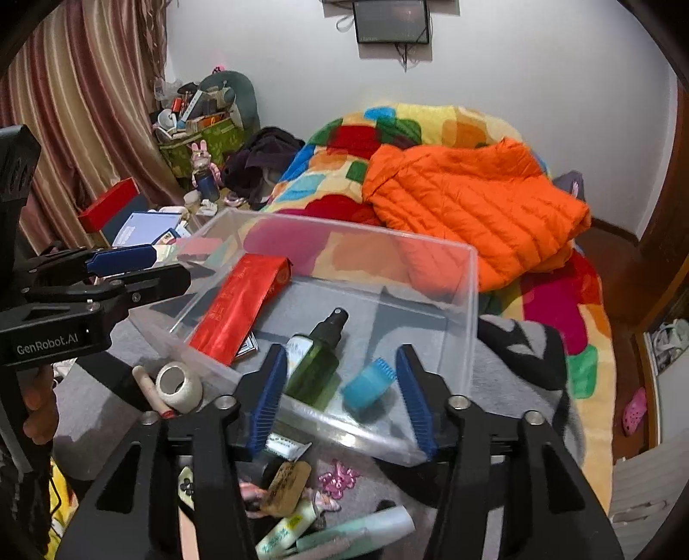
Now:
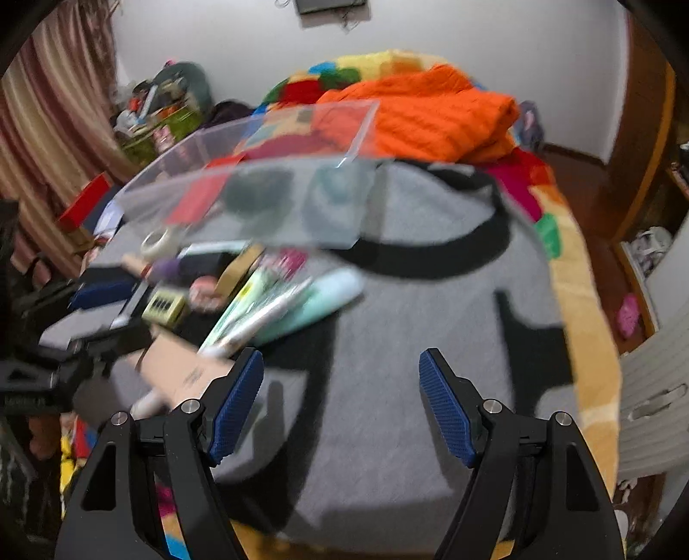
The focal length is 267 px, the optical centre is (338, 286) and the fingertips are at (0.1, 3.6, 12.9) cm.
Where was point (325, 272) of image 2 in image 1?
[378, 511]
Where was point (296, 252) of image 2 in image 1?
[346, 465]
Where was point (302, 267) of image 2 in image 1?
[351, 487]
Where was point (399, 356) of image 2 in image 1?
out of view
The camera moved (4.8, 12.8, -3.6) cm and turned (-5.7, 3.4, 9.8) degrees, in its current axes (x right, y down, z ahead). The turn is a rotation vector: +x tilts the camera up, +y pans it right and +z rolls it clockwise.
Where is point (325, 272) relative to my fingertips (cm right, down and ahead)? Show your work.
Same point in image 1: (378, 511)
Lens distortion: too large to triangulate
Estimated depth: about 18.4 cm
Right of the camera = (x - centre x) * depth / focal length = (325 - 338) * 18.4 / 267 = -0.9 cm
Down from the camera = (y - centre y) * depth / focal length = (272 - 286) * 18.4 / 267 = -1.0 cm
Offset = (right, down, depth) - fingertips = (-0.9, -1.0, 18.4) - (0.1, 3.6, 12.9) = (-1.0, -4.6, 5.5) cm
Between the fingers? no
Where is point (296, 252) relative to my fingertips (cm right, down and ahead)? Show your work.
Same point in image 1: (346, 465)
Lens distortion: too large to triangulate
Estimated depth: about 19.7 cm
Right of the camera = (x - centre x) * depth / focal length = (296 - 338) * 19.7 / 267 = -3.1 cm
Down from the camera = (y - centre y) * depth / focal length = (252 - 286) * 19.7 / 267 = -2.5 cm
Offset = (right, down, depth) - fingertips = (-3.1, -2.5, 19.7) - (0.1, 3.6, 12.9) = (-3.2, -6.1, 6.8) cm
Between the fingers? no
